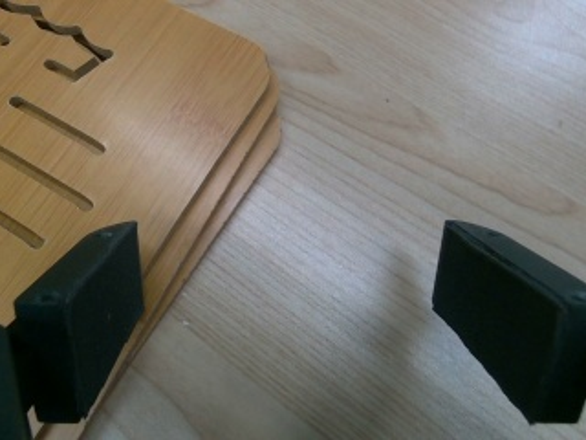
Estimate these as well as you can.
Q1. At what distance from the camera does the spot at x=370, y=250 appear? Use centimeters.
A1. Approx. 11.7 cm

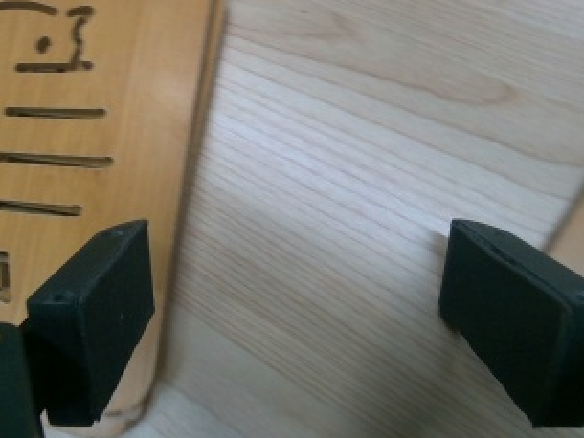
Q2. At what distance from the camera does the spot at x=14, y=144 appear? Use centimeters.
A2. Approx. 12.1 cm

